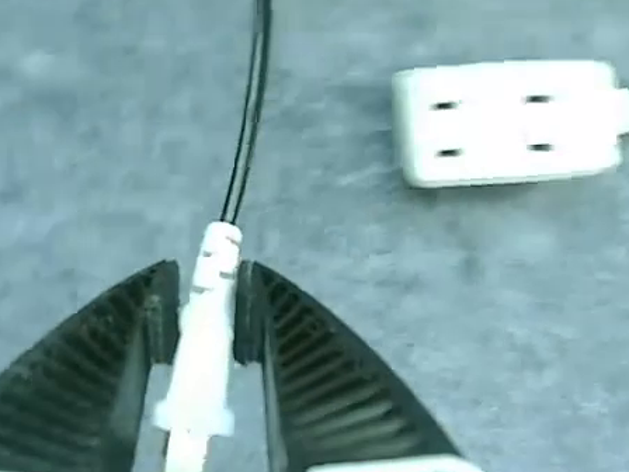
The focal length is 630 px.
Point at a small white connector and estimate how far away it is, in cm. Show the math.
Pixel: (490, 121)
Opposite edges: (514, 60), (523, 181)
Span in the image = √((523 − 514)² + (181 − 60)²) = 121 px
Physical span ≈ 3.0 cm
Depth = focal length × physical span / span in the image = 630 × 3.0 / 121 = 15.6 cm
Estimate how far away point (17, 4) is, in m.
0.200
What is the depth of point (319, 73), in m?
0.185
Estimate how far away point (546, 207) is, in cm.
17.6
